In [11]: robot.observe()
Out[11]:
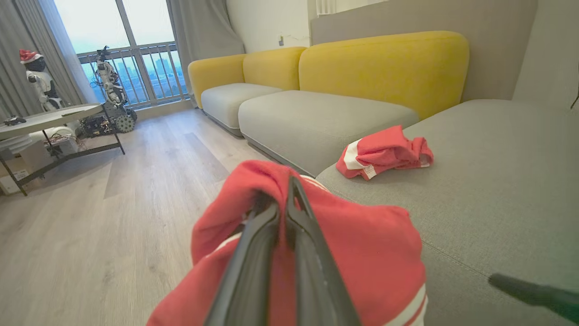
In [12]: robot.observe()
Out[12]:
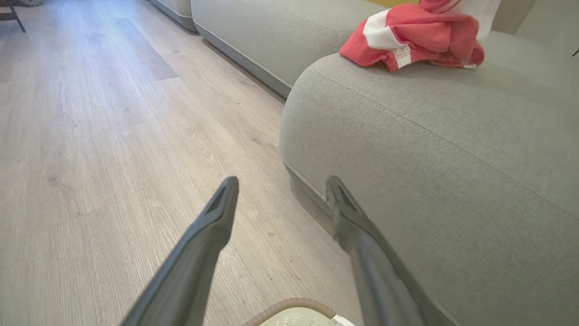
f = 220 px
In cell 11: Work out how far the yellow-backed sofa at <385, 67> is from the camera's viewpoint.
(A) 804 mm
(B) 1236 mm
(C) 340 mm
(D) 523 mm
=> (B)
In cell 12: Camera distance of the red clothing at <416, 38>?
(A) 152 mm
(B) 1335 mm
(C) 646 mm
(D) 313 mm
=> (D)
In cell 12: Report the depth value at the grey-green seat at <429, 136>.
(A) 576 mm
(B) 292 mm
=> (B)
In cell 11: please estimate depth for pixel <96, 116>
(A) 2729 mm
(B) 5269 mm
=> (A)
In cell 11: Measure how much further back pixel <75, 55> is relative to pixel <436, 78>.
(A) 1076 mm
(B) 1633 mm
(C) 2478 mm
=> (B)
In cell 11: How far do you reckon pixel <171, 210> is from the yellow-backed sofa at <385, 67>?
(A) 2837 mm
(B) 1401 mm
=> (B)
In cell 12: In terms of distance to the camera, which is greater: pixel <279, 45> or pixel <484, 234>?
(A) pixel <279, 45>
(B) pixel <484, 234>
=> (A)
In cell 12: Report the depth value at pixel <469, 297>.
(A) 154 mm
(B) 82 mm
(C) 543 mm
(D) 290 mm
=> (D)
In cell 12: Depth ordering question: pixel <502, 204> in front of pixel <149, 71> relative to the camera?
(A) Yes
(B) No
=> (A)
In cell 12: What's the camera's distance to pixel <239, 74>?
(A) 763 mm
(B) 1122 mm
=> (B)
